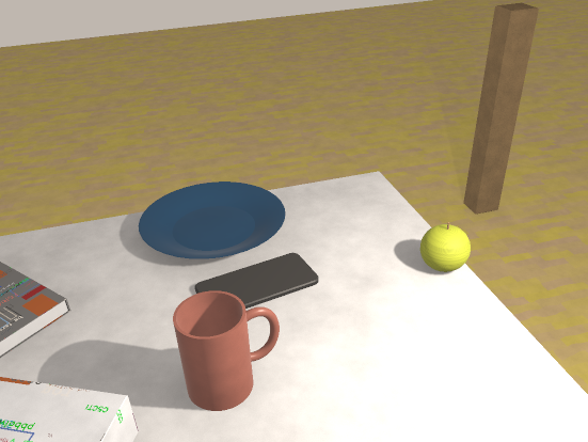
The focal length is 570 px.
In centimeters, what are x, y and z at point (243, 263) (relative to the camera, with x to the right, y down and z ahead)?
(-7.0, 5.9, 79.2)

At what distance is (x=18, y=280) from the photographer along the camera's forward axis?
0.740m

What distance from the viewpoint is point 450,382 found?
1.961 ft

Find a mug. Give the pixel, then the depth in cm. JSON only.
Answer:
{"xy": [220, 356], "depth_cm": 53.5}

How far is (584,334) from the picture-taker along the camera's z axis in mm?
1622

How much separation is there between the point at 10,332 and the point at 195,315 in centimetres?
24.2

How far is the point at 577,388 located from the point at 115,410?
46.4 centimetres

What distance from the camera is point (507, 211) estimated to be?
2.197m

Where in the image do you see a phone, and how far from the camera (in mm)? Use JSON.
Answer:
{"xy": [264, 280], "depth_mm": 744}

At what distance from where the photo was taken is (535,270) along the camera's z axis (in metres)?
1.881

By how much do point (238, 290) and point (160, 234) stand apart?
0.185m

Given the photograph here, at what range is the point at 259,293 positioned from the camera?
722 millimetres

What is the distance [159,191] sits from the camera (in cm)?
242.4

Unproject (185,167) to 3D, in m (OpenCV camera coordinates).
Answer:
(-0.499, -0.245, 2.615)

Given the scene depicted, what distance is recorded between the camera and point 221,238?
83.9cm

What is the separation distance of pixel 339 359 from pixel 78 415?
278 mm

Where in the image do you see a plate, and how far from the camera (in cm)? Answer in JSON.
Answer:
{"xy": [211, 220], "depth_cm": 88.3}
